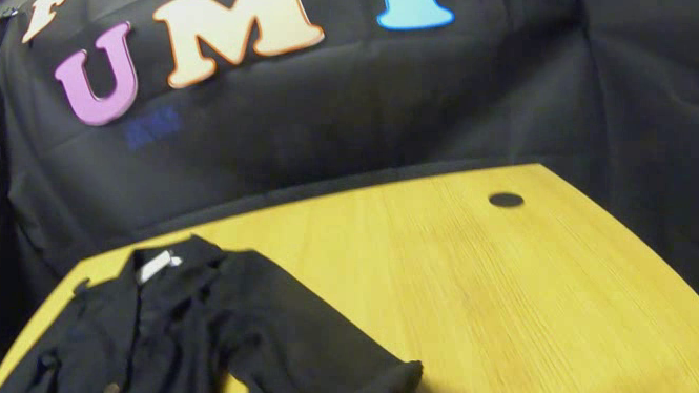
The camera depth at the white tag at (158, 263) is 56 cm.
The surface at (80, 346) and the surface at (331, 154) differ in depth, and the closer of them is the surface at (80, 346).
The surface at (144, 319) is at a depth of 39 cm.
The range from the camera to the surface at (495, 255) is 36 cm.
